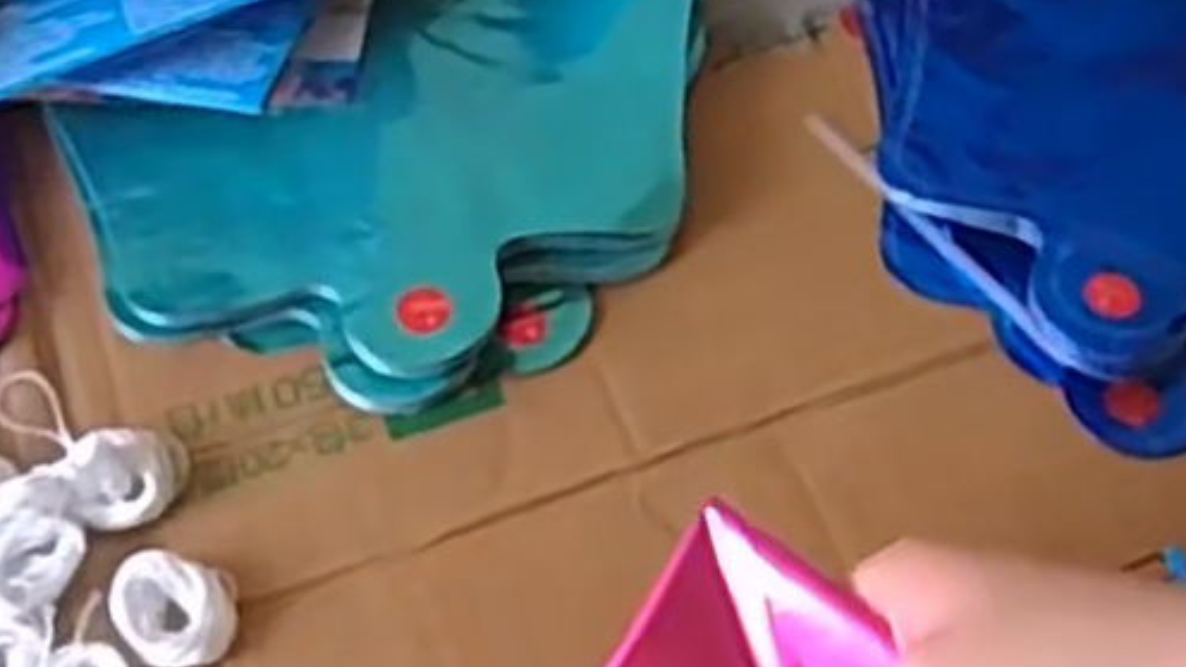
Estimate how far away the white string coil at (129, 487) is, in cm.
44.7
